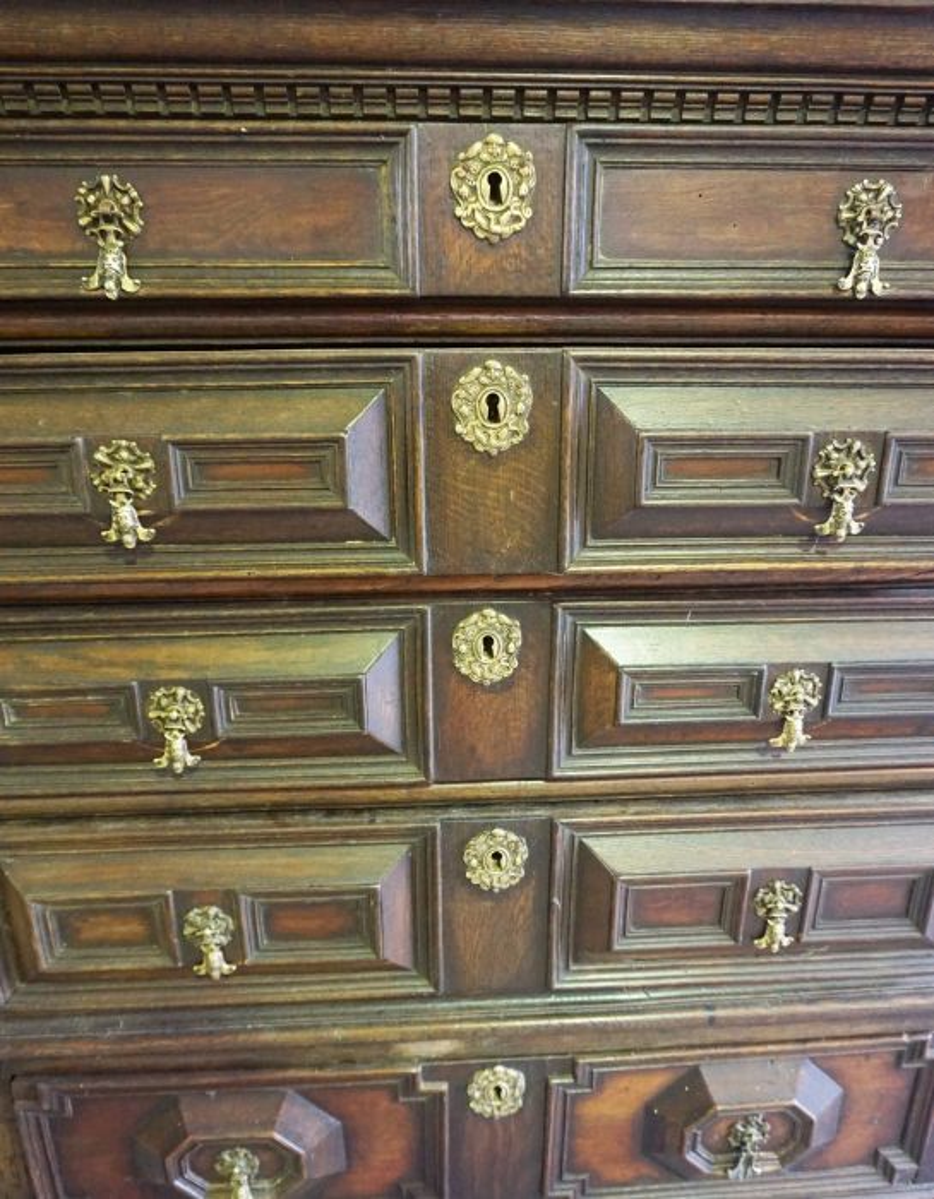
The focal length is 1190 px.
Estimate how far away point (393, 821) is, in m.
0.98
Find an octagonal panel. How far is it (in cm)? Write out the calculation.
Pixel: (730, 1103)
Edge pixels: (645, 1133), (842, 1098)
Span in the image = √((842 - 645)² + (1133 - 1098)²) = 200 px
Physical span ≈ 17.8 cm
Depth = focal length × physical span / span in the image = 1190 × 17.8 / 200 = 105.9 cm
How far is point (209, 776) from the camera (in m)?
0.95
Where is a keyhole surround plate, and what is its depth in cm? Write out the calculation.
Pixel: (494, 189)
Edge pixels: (490, 244), (496, 134)
Span in the image = √((496 - 490)² + (244 - 134)²) = 110 px
Physical span ≈ 7.7 cm
Depth = focal length × physical span / span in the image = 1190 × 7.7 / 110 = 83.3 cm
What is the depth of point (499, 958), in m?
1.03
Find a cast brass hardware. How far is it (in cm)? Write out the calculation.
Pixel: (110, 232)
Edge pixels: (107, 175), (113, 298)
Span in the image = √((113 - 107)² + (298 - 175)²) = 123 px
Physical span ≈ 8.6 cm
Depth = focal length × physical span / span in the image = 1190 × 8.6 / 123 = 83.2 cm
